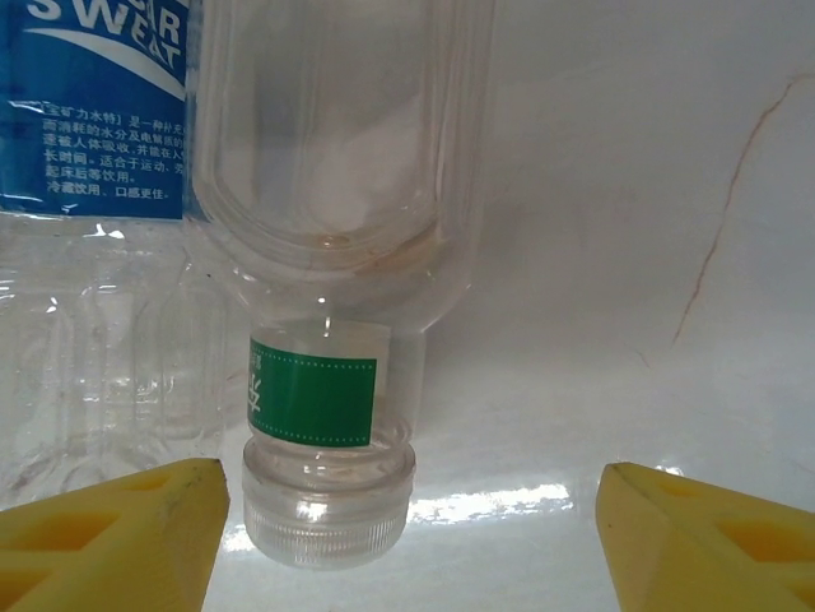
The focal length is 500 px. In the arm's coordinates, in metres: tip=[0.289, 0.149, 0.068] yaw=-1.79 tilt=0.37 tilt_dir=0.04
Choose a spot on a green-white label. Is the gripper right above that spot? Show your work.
Green-white label: at (310, 400)
Where the gripper would land: (429, 401)
Gap right in the picture ≈ -0.022 m
Gap up in the picture ≈ 0.015 m
Picture right, in the arm's axes = (cos(yaw), sin(yaw)) = (cos(-1.79), sin(-1.79)) = (-0.217, -0.976)
Picture up, in the arm's axes = (-sin(yaw), cos(yaw)) = (0.976, -0.217)
Move = gap right × picture right + gap up × picture up = -0.022 × (-0.217, -0.976) + 0.015 × (0.976, -0.217) = (0.019, 0.018) m
Goal = tip + move = (0.289, 0.149) + (0.019, 0.018) = (0.308, 0.167) m
Distance to move = √(0.019² + 0.018²) = 0.026 m
Lined up (within 0.02 m)? 0.026 ≥ 0.02, so no
